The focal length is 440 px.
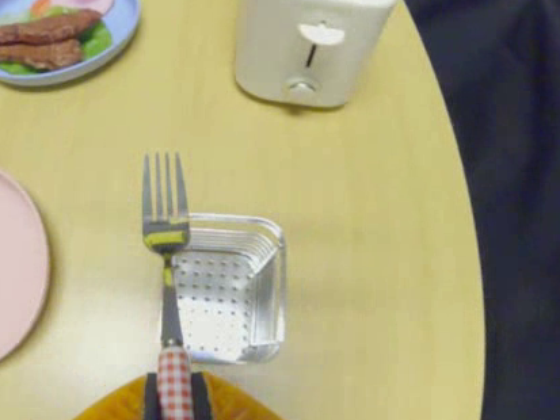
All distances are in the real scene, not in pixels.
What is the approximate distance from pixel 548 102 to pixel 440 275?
1.714ft

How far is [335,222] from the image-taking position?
1.298 ft

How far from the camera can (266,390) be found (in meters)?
0.317

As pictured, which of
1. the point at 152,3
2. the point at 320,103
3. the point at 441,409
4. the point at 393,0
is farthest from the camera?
the point at 152,3

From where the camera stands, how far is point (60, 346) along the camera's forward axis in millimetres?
295

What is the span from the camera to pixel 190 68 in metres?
0.437

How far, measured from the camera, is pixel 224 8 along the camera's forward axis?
0.486 meters

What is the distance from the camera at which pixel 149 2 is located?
1.540ft

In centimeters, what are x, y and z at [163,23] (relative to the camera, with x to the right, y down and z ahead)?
(-12.8, -25.2, 45.8)

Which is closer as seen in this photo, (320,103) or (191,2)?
(320,103)

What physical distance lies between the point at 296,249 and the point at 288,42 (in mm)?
200

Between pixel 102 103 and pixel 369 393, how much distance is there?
39.9 centimetres

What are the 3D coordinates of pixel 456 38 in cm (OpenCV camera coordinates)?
(37.2, -37.5, 75.8)

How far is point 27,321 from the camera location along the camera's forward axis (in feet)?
0.935

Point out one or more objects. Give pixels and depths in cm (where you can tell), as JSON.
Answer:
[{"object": "fork", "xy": [167, 289]}, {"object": "wire holder", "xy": [236, 289]}, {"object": "counter", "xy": [361, 329], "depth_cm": 35.7}, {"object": "toaster", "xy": [309, 14], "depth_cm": 30.5}]

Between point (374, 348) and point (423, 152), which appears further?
point (423, 152)

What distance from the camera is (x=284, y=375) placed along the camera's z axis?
326 millimetres

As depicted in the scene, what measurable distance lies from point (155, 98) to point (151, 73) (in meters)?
0.039
